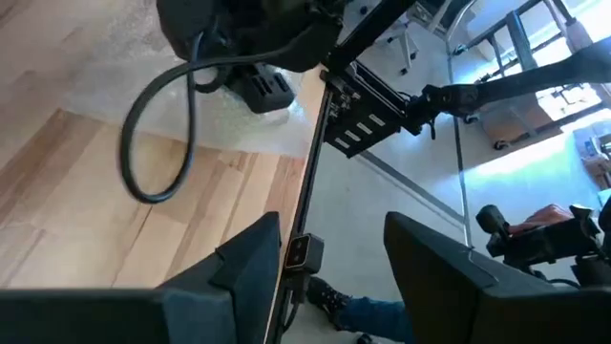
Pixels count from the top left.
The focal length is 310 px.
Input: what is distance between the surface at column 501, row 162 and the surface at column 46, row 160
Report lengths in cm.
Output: 351.8
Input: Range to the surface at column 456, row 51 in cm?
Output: 330.7
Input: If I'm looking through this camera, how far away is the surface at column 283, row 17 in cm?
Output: 21.9
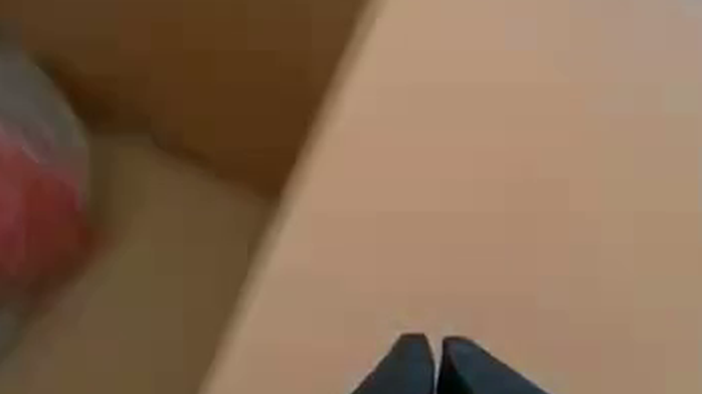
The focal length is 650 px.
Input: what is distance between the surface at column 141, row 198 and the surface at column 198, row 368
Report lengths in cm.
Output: 11.2
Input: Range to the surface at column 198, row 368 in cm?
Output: 36.9
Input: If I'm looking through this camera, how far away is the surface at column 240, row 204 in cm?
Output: 41.4
